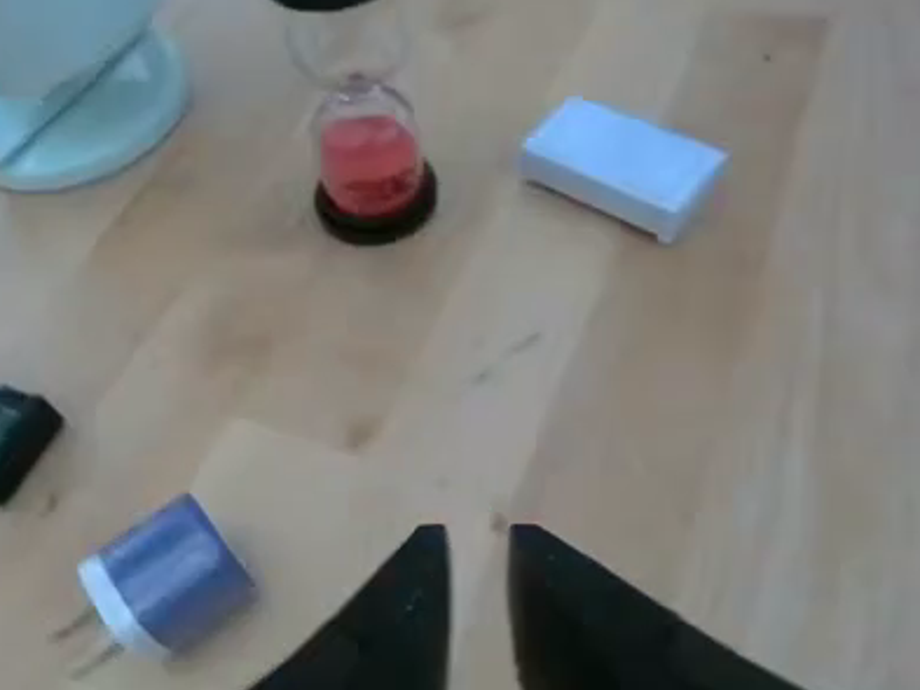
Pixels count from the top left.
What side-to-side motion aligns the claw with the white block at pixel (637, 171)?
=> Right 0.068 metres.
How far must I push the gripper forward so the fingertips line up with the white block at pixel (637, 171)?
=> 0.168 metres.
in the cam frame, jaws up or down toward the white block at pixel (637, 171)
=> Up.
